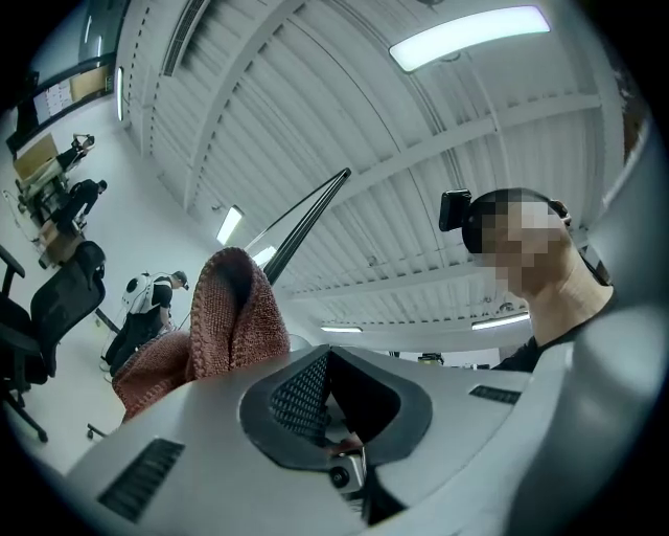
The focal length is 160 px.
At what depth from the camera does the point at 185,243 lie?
2562 millimetres

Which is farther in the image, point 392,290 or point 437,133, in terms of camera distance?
point 392,290

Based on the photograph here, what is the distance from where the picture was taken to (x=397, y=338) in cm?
348.3

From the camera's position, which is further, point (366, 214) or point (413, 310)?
point (413, 310)

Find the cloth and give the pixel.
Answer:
(226, 314)

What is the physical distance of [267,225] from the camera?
2390 mm

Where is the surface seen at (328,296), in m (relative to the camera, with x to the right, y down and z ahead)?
(-0.039, 0.651, 3.033)

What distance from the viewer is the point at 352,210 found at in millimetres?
1721

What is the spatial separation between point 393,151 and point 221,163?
2.211m

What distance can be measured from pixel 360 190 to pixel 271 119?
3.784ft

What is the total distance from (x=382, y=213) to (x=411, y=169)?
539 mm

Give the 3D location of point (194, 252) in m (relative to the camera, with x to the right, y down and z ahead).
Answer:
(-2.808, -0.216, 2.692)

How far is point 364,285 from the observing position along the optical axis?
2.589 m

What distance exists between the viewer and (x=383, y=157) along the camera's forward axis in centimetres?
120.9

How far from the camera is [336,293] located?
9.604 feet

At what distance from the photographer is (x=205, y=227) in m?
2.939

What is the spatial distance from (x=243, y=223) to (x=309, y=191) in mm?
1576

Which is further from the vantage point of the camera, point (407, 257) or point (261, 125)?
point (407, 257)
